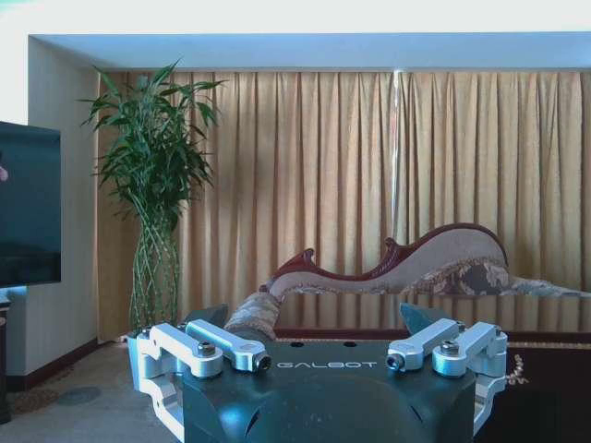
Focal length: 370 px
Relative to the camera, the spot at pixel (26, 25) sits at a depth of 2.30 m.
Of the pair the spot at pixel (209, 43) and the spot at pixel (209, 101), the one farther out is the spot at pixel (209, 101).
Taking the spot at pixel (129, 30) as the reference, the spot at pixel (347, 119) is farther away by 0.79 m.
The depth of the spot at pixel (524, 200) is 3.08 m.
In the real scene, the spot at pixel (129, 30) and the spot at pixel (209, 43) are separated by 0.49 m, point to point.
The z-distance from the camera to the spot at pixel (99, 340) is 3.09 m.
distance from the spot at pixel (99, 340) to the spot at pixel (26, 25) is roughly 2.39 m
